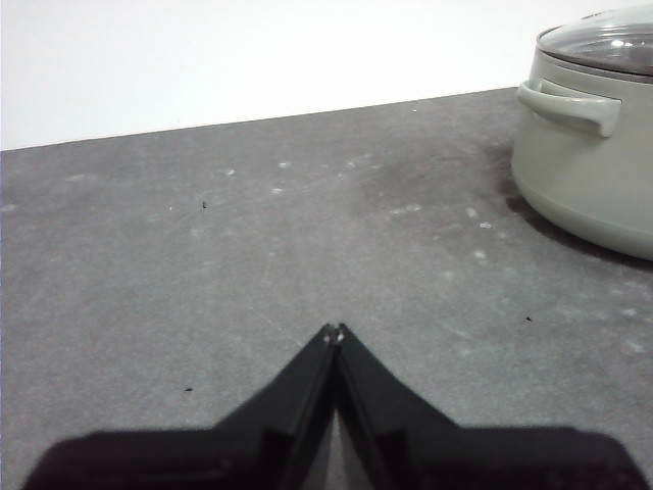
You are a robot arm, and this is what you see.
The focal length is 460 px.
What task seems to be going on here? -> It isn't clear, as the gripper isn't holding anything visible, but it may be about to handle the lidded pot.
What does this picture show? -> A pale, rounded pot with a clear lid sits at the right side of a worn grey surface, with a dark gripper at the bottom of the view and a plain white background.
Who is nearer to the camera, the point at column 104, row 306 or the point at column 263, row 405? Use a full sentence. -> Of the point at column 104, row 306 and the point at column 263, row 405, the one in front from the camera's view is the point at column 263, row 405.
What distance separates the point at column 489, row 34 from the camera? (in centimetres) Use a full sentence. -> The z-distance from the camera to the point at column 489, row 34 is 73.7 centimeters.
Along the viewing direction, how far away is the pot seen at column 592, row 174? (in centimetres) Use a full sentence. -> In this image, the depth of the pot seen at column 592, row 174 is roughly 32.4 centimeters.
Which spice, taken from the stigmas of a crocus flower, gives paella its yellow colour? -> Saffron
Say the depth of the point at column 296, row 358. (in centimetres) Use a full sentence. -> The z-distance from the camera to the point at column 296, row 358 is 10.7 centimeters.
